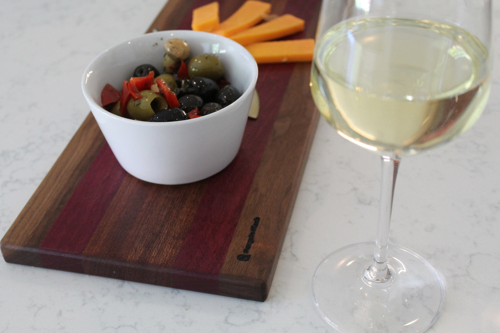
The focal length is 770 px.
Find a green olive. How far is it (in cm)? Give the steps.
Pixel: (146, 105)
Edges: (128, 112), (164, 99)
Span in the image = √((164 − 128)² + (112 − 99)²) = 38 px
Real span ≈ 2.4 cm
Distance from the camera = focal length × real span ÷ span in the image = 770 × 2.4 ÷ 38 = 48.6 cm
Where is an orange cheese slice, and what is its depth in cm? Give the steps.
Pixel: (270, 30)
Edges: (233, 40), (303, 21)
Span in the image = √((303 − 233)² + (40 − 21)²) = 73 px
Real span ≈ 5.8 cm
Distance from the camera = focal length × real span ÷ span in the image = 770 × 5.8 ÷ 73 = 61.2 cm
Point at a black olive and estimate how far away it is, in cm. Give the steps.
Pixel: (169, 115)
Edges: (151, 117), (186, 114)
Span in the image = √((186 − 151)² + (117 − 114)²) = 35 px
Real span ≈ 2.1 cm
Distance from the camera = focal length × real span ÷ span in the image = 770 × 2.1 ÷ 35 = 46.2 cm
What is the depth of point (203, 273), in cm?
42.7
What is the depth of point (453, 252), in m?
0.44
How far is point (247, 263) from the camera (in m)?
0.43
